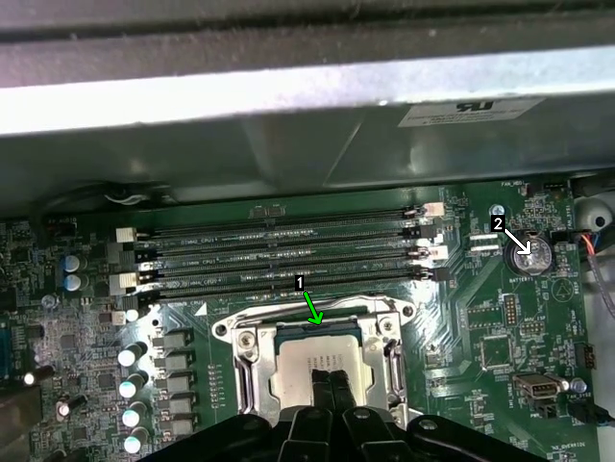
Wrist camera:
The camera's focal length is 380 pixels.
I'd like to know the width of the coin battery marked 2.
About 2.4 centimeters.

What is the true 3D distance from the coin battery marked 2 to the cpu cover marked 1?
They're about 11.1 centimeters apart.

